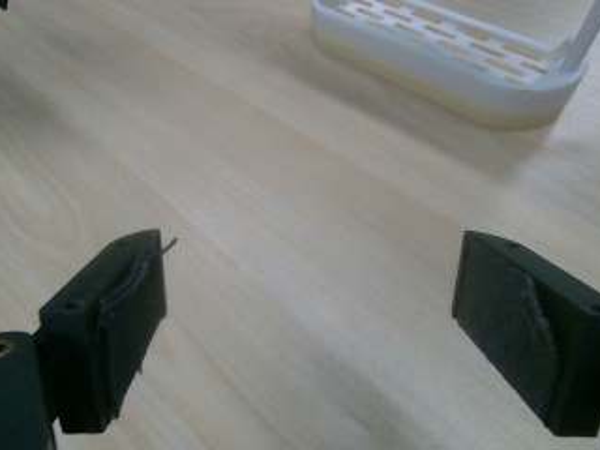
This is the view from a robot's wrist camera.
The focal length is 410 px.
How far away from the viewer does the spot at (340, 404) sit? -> roughly 14.6 centimetres
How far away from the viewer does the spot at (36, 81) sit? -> roughly 27.0 centimetres
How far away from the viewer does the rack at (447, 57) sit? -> roughly 21.8 centimetres
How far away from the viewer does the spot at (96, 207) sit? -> roughly 20.2 centimetres
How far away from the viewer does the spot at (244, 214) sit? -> roughly 19.5 centimetres
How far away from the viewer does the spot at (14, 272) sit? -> roughly 18.2 centimetres
